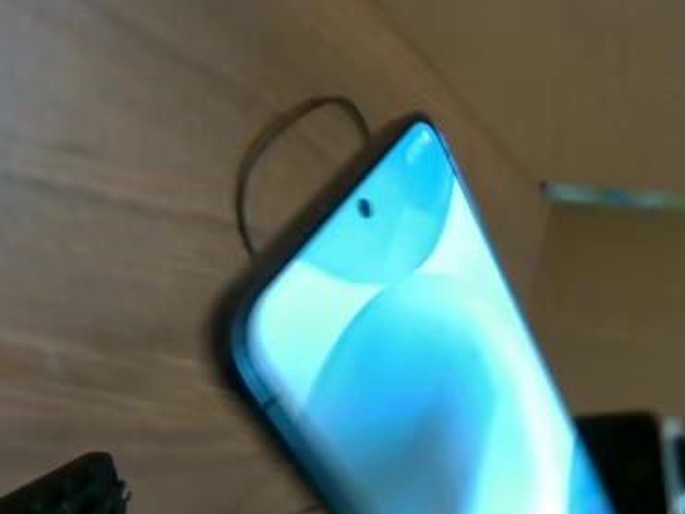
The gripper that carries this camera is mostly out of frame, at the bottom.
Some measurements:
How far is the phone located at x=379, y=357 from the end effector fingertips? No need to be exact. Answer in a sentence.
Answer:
The gap between the jaw tips and the phone located at x=379, y=357 is about 2 centimetres.
